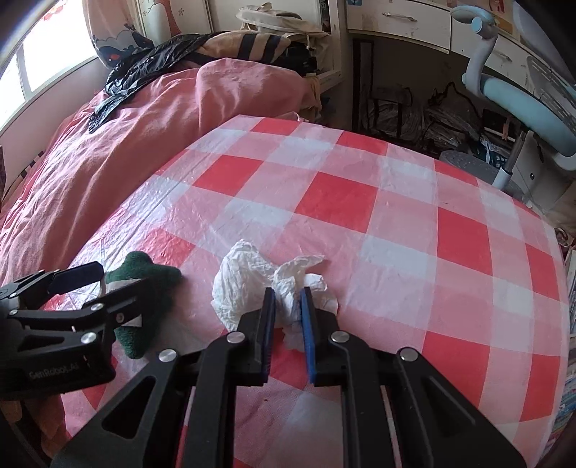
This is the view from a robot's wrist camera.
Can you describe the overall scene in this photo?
A black gripper reaches over a cloth-covered table with a crumpled white item and a dark green soft item on it. Behind the table are draped pink fabric, pale furniture with drawers and a chair with light blue parts. Bright light comes in from a window at the upper left.
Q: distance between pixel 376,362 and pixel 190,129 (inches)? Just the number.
13.1
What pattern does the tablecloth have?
It has a red, pink and white checkered pattern.
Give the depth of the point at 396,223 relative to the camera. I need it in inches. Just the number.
5.9
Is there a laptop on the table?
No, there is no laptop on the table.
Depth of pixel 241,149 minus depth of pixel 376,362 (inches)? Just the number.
6.4
